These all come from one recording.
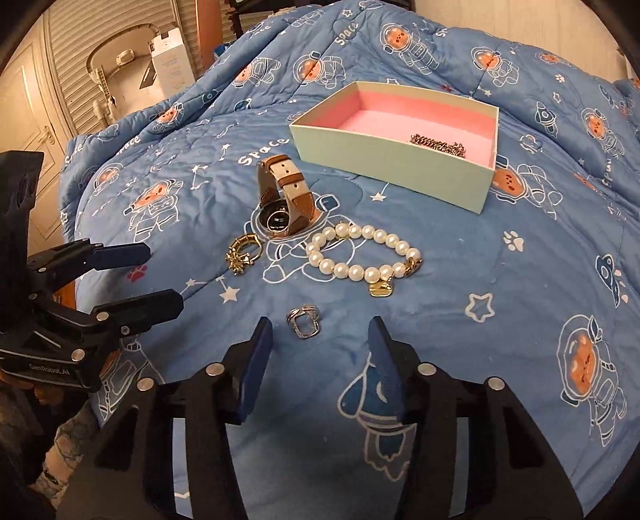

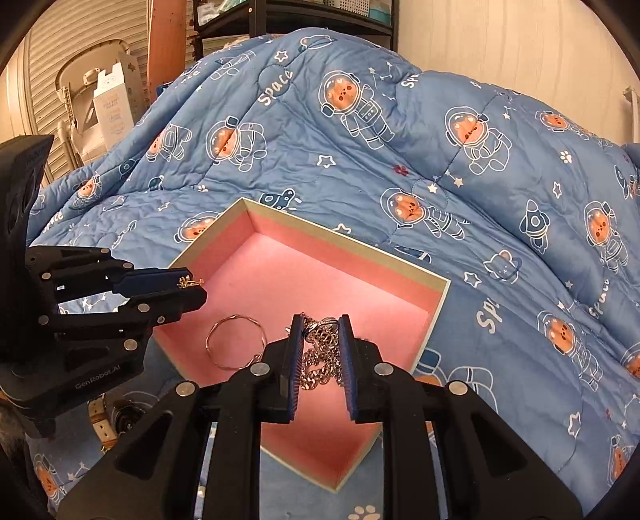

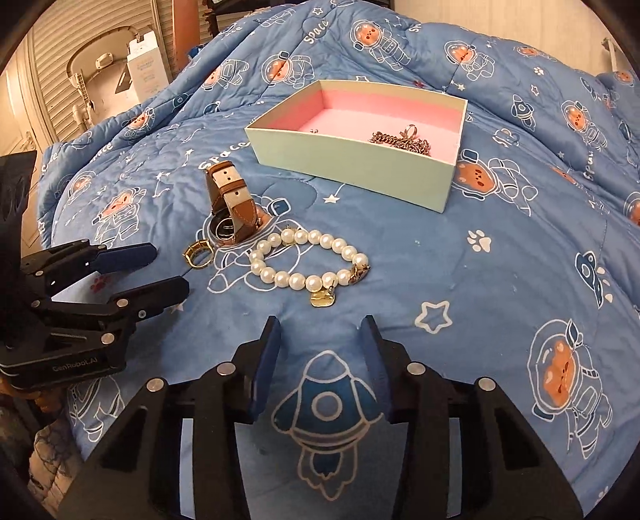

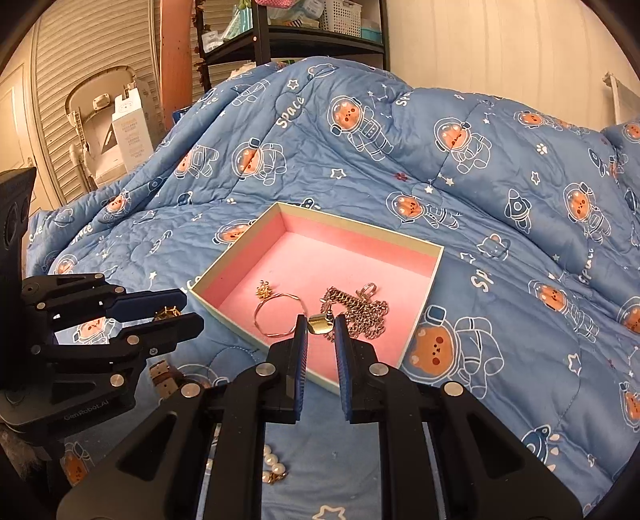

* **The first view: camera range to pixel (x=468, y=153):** 8.7 inches
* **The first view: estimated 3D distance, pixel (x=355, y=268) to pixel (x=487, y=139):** 10.2 inches
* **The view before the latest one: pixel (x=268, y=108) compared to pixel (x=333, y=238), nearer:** pixel (x=333, y=238)
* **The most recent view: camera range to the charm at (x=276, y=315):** 9.6 inches
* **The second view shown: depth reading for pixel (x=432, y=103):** 10.9 inches
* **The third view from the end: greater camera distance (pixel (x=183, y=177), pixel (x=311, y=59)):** pixel (x=183, y=177)
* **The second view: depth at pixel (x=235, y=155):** 13.5 inches
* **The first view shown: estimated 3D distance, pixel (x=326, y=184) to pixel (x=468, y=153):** 6.6 inches
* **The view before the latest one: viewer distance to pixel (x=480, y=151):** 8.5 inches
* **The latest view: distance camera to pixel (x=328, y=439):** 5.9 inches
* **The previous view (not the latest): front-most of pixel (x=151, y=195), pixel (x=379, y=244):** pixel (x=379, y=244)
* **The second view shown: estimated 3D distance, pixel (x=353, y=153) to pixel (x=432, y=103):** 5.8 inches
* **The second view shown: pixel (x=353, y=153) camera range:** 13.5 inches
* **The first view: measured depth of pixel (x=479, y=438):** 1.9 inches
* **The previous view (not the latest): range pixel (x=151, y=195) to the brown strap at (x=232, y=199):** 6.6 inches
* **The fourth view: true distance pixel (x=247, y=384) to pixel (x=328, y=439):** 5.0 inches
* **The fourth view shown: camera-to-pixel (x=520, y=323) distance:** 7.0 inches
